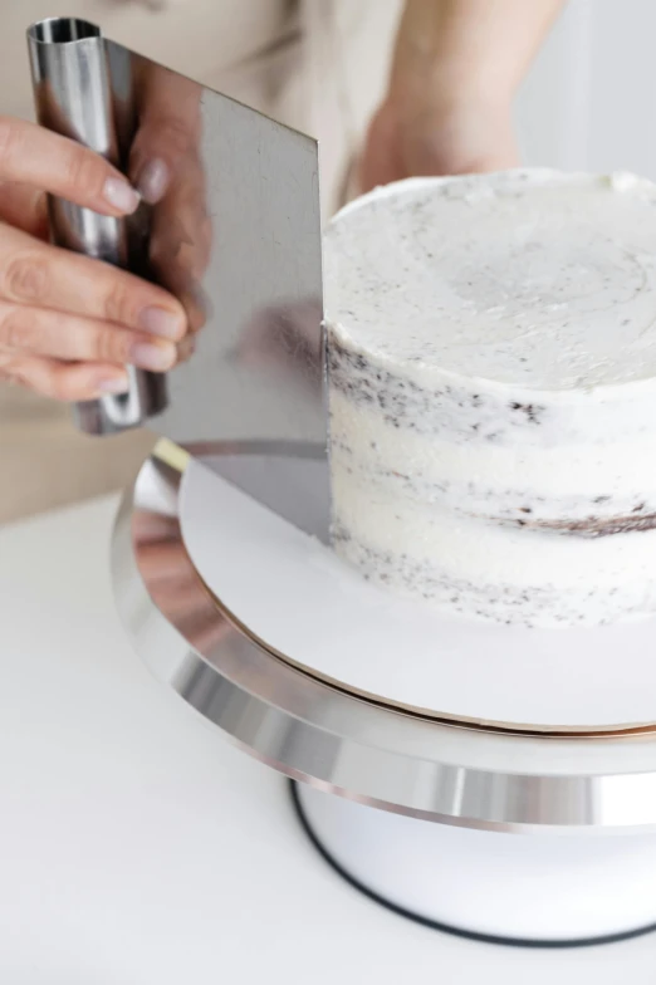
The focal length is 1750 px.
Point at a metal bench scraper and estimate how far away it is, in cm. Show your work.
Pixel: (201, 255)
Endpoints: (84, 21), (322, 538)
Size in pixels = sqrt((322 - 84)**2 + (538 - 21)**2) = 569 px
True size ~ 16.9 cm
Distance = focal length * true size / size in pixels = 1750 * 16.9 / 569 = 52.0 cm
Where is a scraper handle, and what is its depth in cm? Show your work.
Pixel: (73, 225)
Endpoints: (62, 18), (126, 429)
Size in pixels = sqrt((126 - 62)**2 + (429 - 18)**2) = 416 px
True size ~ 12.6 cm
Distance = focal length * true size / size in pixels = 1750 * 12.6 / 416 = 53.0 cm
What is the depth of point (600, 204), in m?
0.560
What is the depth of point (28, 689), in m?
0.604
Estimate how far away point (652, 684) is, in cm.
47.8
